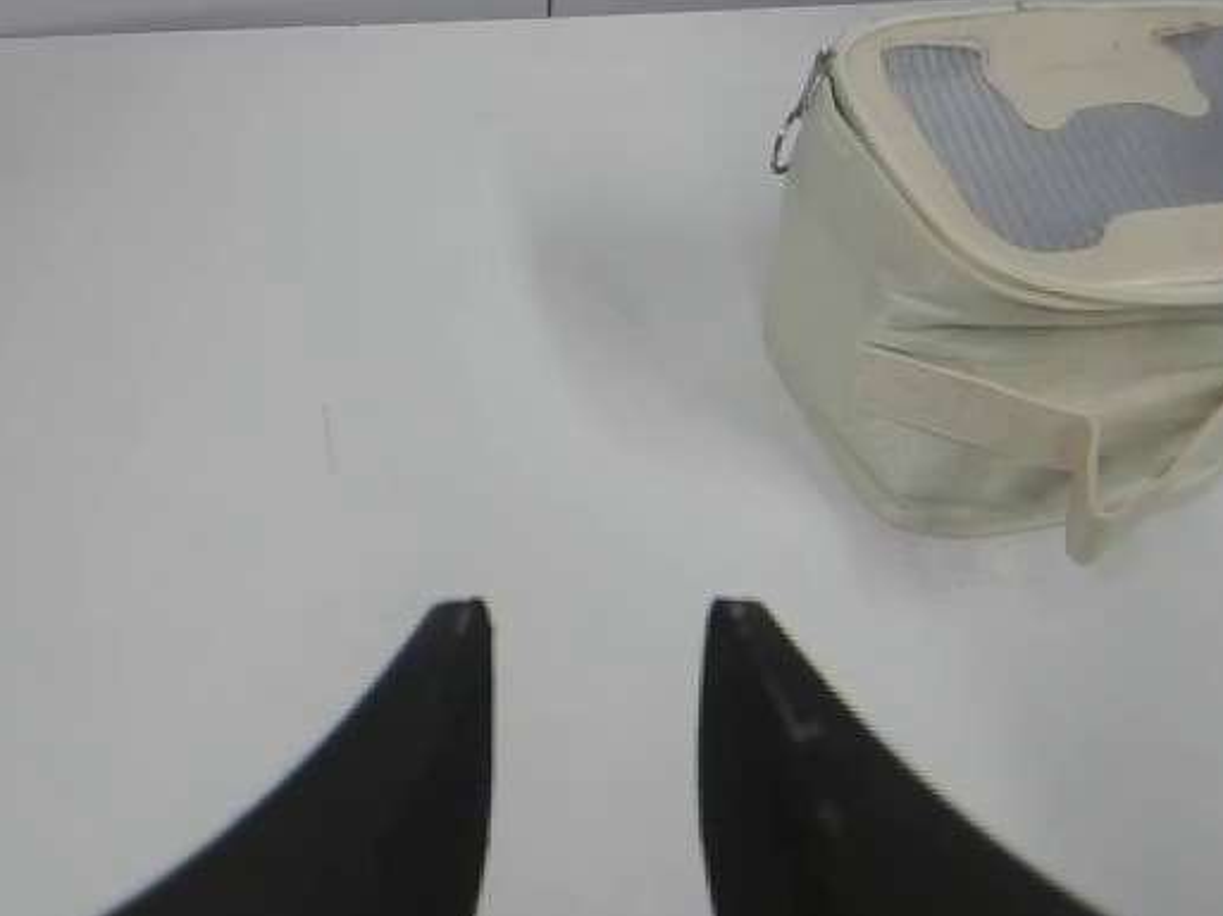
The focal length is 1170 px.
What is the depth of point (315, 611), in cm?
42.6
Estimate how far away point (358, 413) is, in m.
0.493
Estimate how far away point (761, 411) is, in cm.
49.5
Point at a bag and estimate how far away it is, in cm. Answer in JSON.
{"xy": [1000, 401], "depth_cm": 39.0}
